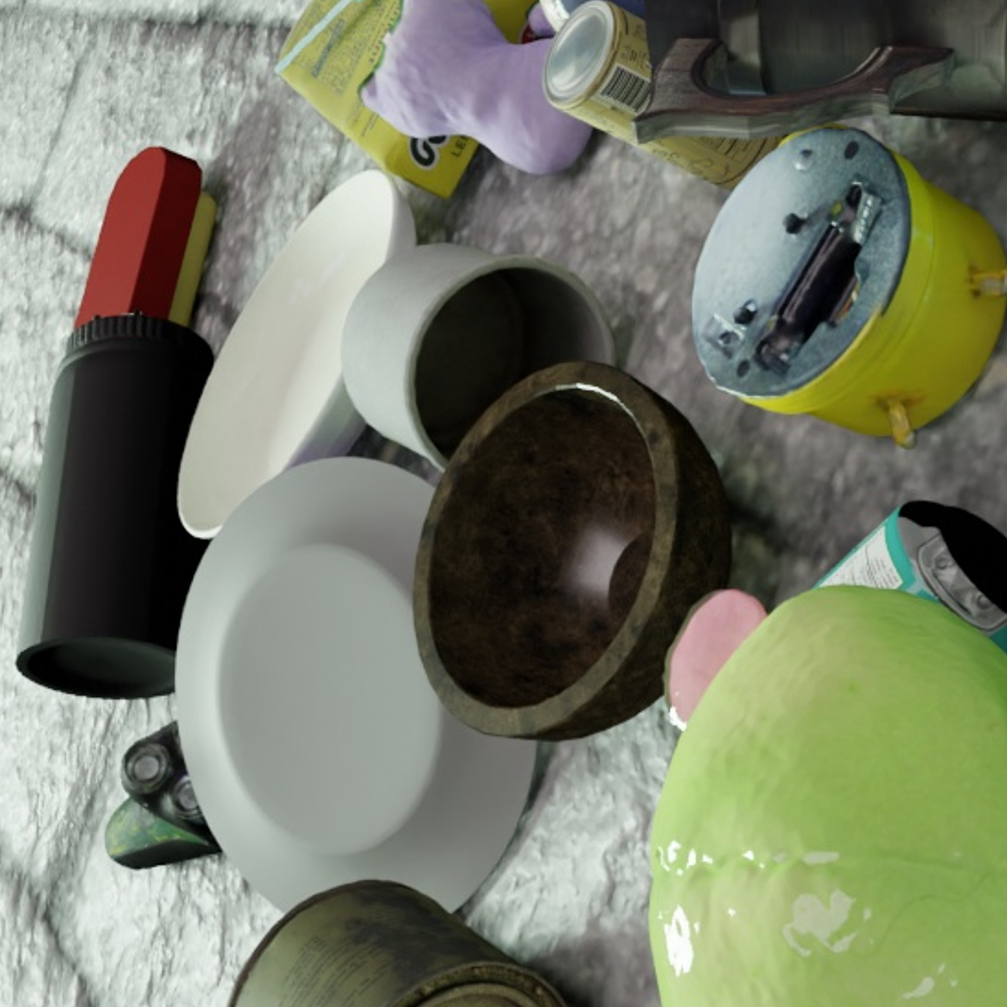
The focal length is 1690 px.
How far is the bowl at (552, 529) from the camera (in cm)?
54.5
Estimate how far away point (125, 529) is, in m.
0.811
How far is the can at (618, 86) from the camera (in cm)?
57.1
